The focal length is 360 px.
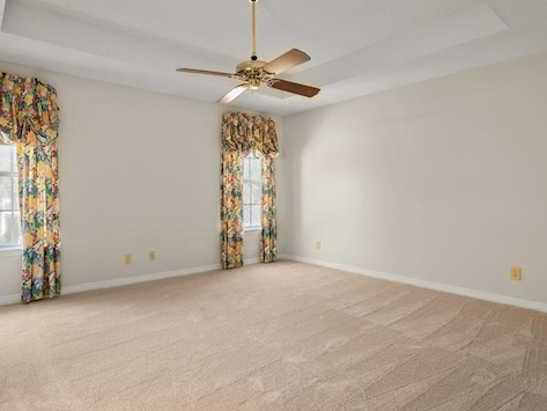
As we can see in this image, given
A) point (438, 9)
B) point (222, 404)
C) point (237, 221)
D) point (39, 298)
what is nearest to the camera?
point (222, 404)

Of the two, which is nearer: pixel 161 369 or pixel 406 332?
pixel 161 369

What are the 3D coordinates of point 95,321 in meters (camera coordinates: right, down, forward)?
(-1.62, 1.05, 3.12)

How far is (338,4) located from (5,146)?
3.58 m

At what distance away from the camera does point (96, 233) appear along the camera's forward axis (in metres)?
4.13

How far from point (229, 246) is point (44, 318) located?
8.76ft

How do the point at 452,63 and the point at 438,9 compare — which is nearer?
the point at 438,9

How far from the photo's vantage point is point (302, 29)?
10.7ft

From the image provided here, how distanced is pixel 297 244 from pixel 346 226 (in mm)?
1019

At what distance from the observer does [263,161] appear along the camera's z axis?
19.3ft

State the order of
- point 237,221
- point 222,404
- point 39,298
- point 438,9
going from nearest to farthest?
point 222,404, point 438,9, point 39,298, point 237,221

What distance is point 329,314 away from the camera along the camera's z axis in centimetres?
348

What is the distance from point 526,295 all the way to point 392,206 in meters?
1.66

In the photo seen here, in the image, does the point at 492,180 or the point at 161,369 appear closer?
the point at 161,369

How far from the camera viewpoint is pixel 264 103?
5.28 m

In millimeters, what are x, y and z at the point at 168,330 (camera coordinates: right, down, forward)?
(-898, 1056, 2971)

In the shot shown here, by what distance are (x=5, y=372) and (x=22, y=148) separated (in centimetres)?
232

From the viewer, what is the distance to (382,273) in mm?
4917

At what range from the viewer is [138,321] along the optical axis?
316 cm

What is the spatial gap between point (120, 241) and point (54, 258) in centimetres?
77

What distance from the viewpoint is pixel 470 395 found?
7.11ft

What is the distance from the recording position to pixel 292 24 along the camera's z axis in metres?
3.17

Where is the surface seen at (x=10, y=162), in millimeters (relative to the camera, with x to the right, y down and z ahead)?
(-2847, -462, 3618)
